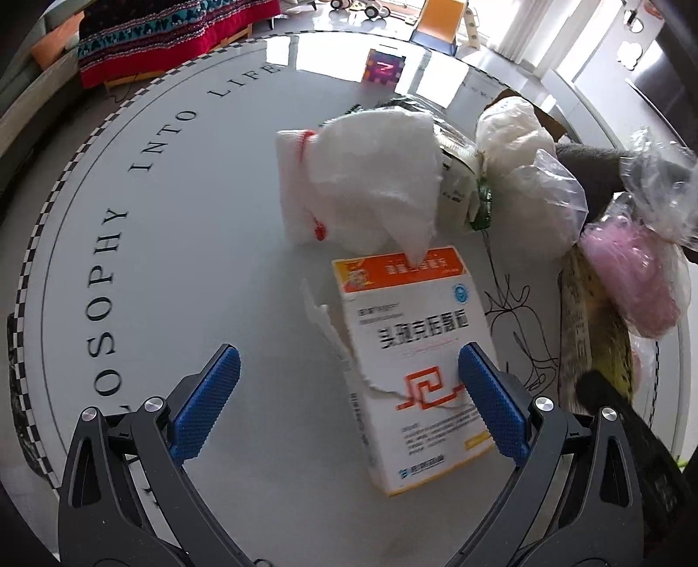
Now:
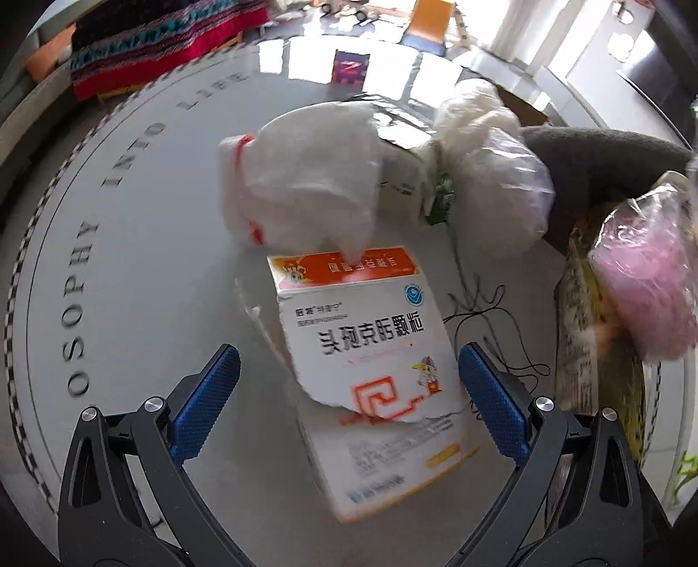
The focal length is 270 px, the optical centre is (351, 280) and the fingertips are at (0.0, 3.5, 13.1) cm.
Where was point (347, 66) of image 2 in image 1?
[382, 66]
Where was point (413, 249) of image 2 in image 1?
[459, 250]
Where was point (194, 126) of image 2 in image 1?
[228, 117]
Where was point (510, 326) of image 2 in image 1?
[534, 323]
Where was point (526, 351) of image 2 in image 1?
[547, 346]
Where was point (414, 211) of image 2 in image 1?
[461, 217]
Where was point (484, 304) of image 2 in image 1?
[513, 302]
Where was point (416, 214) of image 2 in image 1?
[462, 220]
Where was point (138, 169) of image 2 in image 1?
[169, 157]
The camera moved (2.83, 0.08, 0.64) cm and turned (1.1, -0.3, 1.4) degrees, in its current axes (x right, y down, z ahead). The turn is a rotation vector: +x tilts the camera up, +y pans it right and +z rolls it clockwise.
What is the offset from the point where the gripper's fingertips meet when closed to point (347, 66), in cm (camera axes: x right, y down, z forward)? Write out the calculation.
Same point in image 1: (382, 66)
Lens distortion: too large to triangulate
Estimated depth ≈ 20.2 cm
Right of the camera ≈ -0.3 cm
Down from the camera ≈ -20.9 cm
Offset = (right, down, depth) − fingertips = (-0.3, -20.9, 20.2) − (0.0, 3.5, 13.1) = (-0.3, -24.4, 7.1) cm
Would the fingertips close on that exact spot? no
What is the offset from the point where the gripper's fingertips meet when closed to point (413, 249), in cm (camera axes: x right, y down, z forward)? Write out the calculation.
Same point in image 1: (459, 250)
Lens distortion: too large to triangulate
Estimated depth ≈ 15.0 cm
Right of the camera = (x − centre x) × depth ÷ focal length = (413 − 351) × 15.0 ÷ 270 = 3.4 cm
Down from the camera = (y − centre y) × depth ÷ focal length = (249 − 280) × 15.0 ÷ 270 = -1.7 cm
Offset = (right, down, depth) − fingertips = (3.4, -1.7, 15.0) − (0.0, 3.5, 13.1) = (3.4, -5.2, 1.9) cm
Would the fingertips close on that exact spot? no
